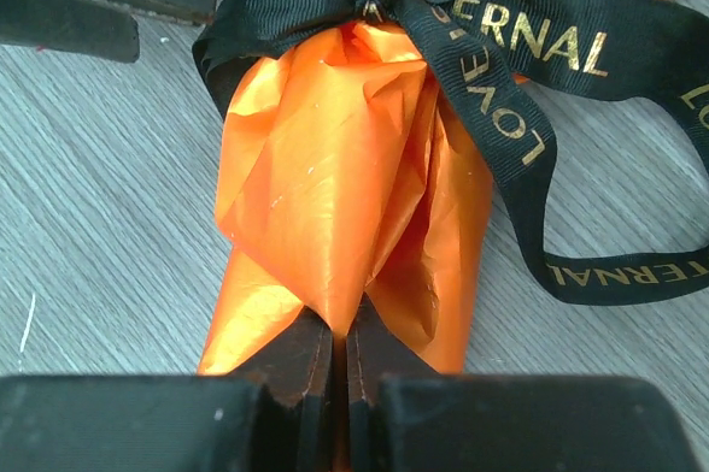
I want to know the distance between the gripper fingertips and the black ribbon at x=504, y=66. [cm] 8.3 centimeters.
